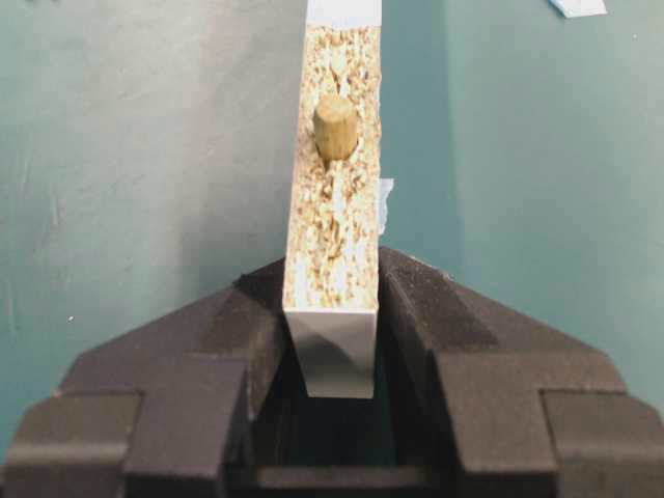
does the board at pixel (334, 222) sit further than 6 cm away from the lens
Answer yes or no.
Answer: yes
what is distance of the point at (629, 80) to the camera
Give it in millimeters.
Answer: 181
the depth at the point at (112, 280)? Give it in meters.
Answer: 0.161
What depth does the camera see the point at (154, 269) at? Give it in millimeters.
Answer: 162
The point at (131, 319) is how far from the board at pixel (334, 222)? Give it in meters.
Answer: 0.062
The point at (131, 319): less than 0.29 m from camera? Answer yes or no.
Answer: yes
